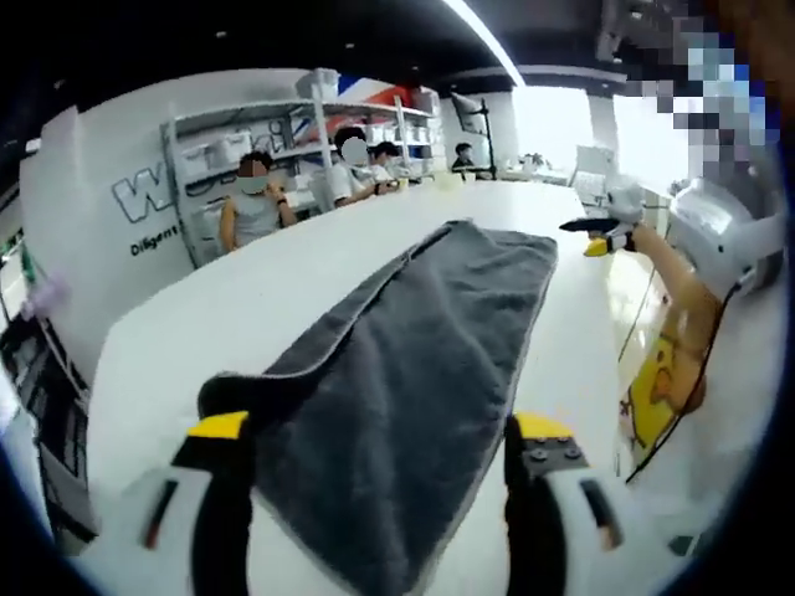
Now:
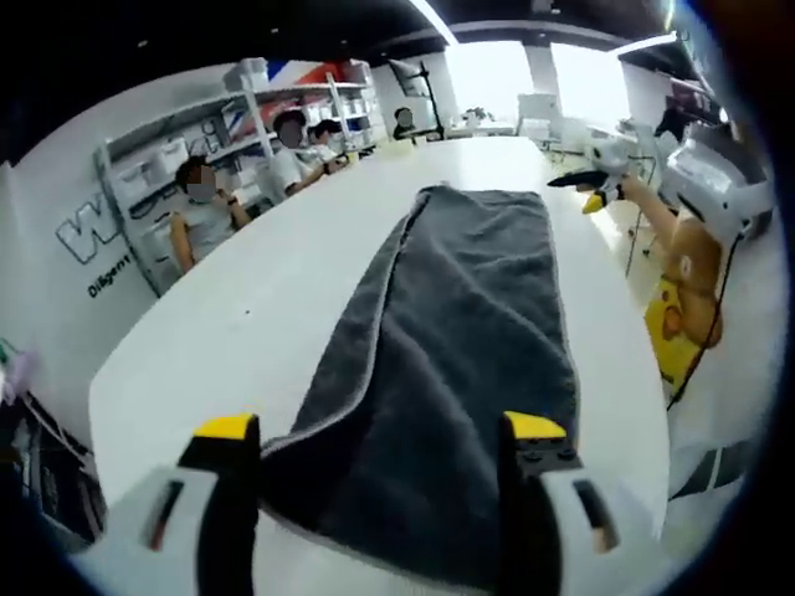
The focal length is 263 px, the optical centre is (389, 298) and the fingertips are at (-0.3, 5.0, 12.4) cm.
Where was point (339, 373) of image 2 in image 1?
[305, 351]
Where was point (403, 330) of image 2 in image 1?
[369, 332]
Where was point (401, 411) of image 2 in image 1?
[338, 391]
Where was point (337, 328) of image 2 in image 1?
[320, 318]
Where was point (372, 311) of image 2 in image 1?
[353, 312]
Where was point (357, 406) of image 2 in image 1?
[302, 375]
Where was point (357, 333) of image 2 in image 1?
[332, 326]
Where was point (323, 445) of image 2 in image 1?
[265, 395]
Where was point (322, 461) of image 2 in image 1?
[261, 408]
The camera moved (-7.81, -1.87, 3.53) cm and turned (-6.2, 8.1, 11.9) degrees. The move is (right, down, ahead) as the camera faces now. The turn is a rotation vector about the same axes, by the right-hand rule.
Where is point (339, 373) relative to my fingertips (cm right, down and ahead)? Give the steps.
Same point in image 1: (305, 351)
Lens distortion: small
Without the rotation = (305, 351) rotated by (6.2, -8.1, -11.9) degrees = (275, 345)
Shift in x = 275 - 339 = -64 px
Pixels from centre = 275 - 389 = -114 px
Depth = (focal length · move right - pixels from centre · move ahead) / shift = (263 · (-7.81) - (-114) · 3.53) / (-64) = (-2054.03 - (-402.42)) / (-64) = -1651.61 / (-64) = 25.8 cm
Right of the camera ≈ -5.1 cm
Down from the camera ≈ 7.6 cm
Offset = (right, down, depth) - fingertips = (-5.1, 7.6, 25.8) - (-0.3, 5.0, 12.4) = (-4.8, 2.6, 13.4) cm
Between the fingers? no
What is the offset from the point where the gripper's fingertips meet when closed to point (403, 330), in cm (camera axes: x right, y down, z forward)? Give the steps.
Same point in image 1: (369, 332)
Lens distortion: small
Without the rotation = (369, 332) rotated by (6.2, -8.1, -11.9) degrees = (336, 311)
Shift in x = 336 - 403 = -67 px
Pixels from centre = 336 - 389 = -53 px
Depth = (focal length · move right - pixels from centre · move ahead) / shift = (263 · (-7.81) - (-53) · 3.53) / (-67) = (-2054.03 - (-187.09)) / (-67) = -1866.94 / (-67) = 27.9 cm
Right of the camera = (x - centre x) · depth / focal length = (403 - 389) · 27.9 / 263 = 1.5 cm
Down from the camera = (y - centre y) · depth / focal length = (330 - 298) · 27.9 / 263 = 3.4 cm
Offset = (right, down, depth) - fingertips = (1.5, 3.4, 27.9) - (-0.3, 5.0, 12.4) = (1.8, -1.6, 15.5) cm
Between the fingers? no
